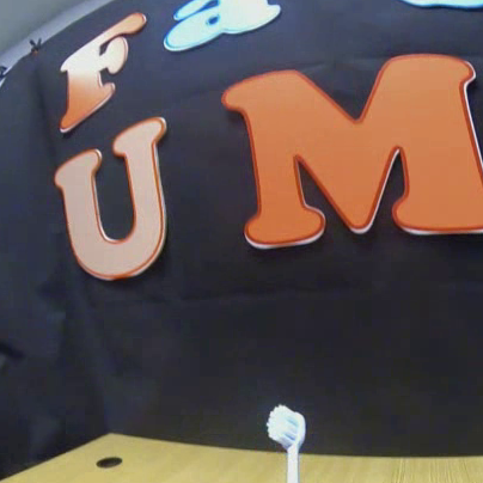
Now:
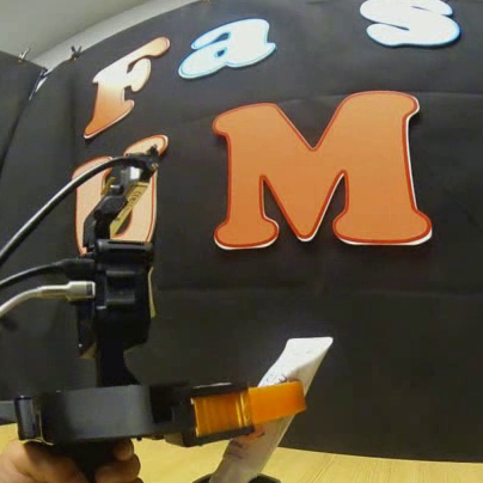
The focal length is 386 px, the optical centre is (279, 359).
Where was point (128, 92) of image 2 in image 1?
[106, 75]
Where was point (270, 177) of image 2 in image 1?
[307, 157]
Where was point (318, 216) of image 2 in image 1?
[373, 202]
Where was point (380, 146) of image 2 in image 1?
[438, 116]
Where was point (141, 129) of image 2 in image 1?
[130, 114]
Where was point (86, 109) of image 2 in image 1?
[58, 100]
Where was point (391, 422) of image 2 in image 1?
[469, 425]
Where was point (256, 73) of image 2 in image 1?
[263, 38]
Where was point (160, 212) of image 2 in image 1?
[171, 208]
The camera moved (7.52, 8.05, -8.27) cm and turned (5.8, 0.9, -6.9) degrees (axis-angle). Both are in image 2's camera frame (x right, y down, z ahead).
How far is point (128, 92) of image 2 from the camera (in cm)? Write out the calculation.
In image 1: (106, 75)
Lens distortion: too large to triangulate
Depth by eye ≈ 61.6 cm
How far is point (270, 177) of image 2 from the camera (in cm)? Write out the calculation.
In image 1: (307, 157)
Lens distortion: too large to triangulate
Depth by eye ≈ 55.2 cm
